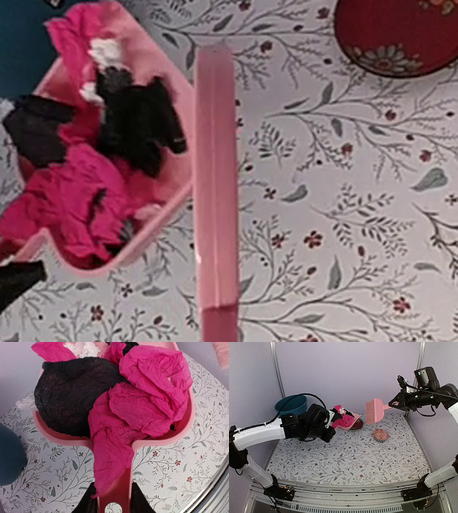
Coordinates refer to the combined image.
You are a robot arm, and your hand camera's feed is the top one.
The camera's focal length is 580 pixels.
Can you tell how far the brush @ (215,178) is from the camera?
13.0 cm
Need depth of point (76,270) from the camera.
31.4 cm
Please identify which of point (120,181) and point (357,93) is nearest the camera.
point (120,181)
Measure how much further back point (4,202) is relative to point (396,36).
19.5 cm
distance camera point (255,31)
65.4 cm
